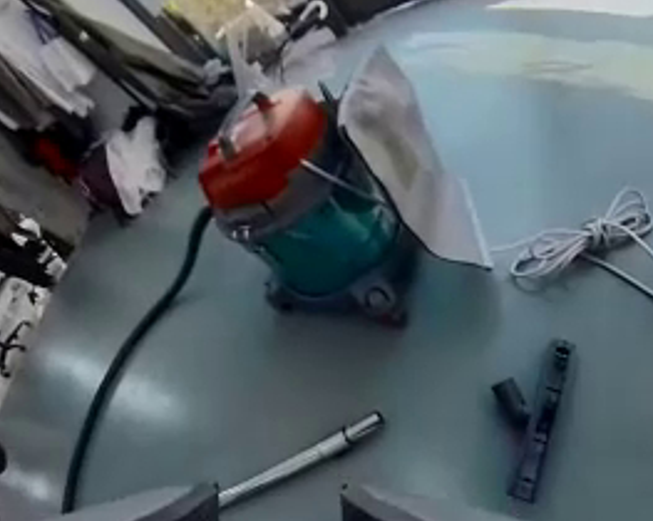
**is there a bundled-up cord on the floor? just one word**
yes

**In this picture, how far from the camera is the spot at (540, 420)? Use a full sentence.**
The camera is separated from the spot at (540, 420) by 50.5 cm.

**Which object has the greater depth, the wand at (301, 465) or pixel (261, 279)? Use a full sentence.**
Of the two, the wand at (301, 465) and pixel (261, 279), the farther is pixel (261, 279).

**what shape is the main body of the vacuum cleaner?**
it's roughly cylindrical, like a drum.

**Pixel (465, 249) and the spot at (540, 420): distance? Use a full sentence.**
A straight line from pixel (465, 249) to the spot at (540, 420) would be 31.0 cm long.

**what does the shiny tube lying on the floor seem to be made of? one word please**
metal

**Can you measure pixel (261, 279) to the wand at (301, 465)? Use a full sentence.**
The direct distance between pixel (261, 279) and the wand at (301, 465) works out to 55.9 cm.

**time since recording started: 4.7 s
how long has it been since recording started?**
it's been 4.7 seconds since recording started.

